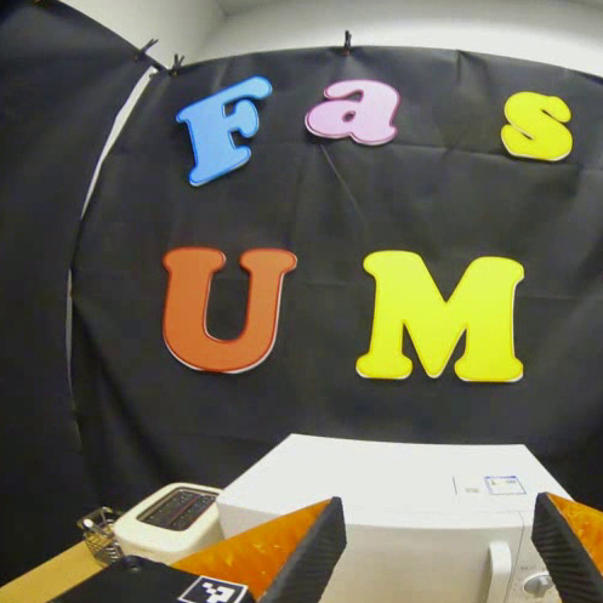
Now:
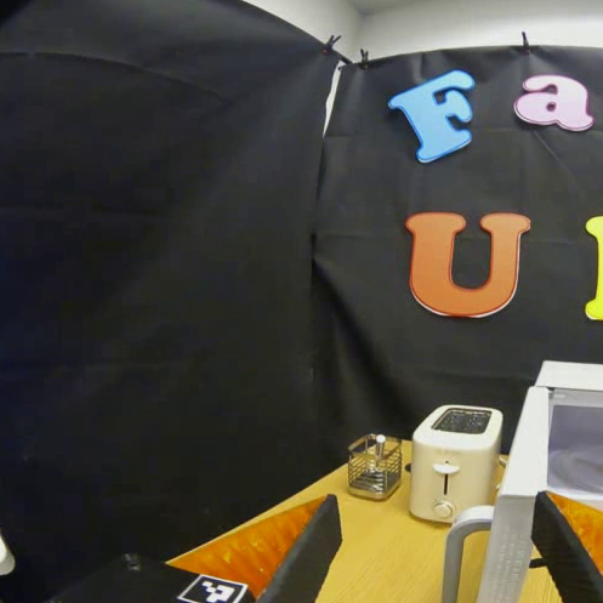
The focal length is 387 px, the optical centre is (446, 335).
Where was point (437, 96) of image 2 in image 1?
[227, 107]
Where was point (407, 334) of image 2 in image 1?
[164, 389]
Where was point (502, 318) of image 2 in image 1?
[261, 374]
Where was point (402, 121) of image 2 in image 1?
[184, 137]
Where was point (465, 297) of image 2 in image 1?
[219, 349]
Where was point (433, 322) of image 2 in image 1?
[189, 376]
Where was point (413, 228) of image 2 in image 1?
[169, 266]
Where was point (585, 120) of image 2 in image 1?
[385, 132]
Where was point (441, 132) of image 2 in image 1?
[220, 150]
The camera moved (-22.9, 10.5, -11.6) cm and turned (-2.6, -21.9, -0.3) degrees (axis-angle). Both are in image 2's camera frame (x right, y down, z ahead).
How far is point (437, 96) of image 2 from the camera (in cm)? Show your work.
Match in image 1: (227, 107)
Lens distortion: too large to triangulate
Depth by eye ~ 97.7 cm
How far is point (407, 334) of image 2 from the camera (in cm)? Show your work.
Match in image 1: (164, 389)
Lens distortion: too large to triangulate
Depth by eye ~ 98.9 cm
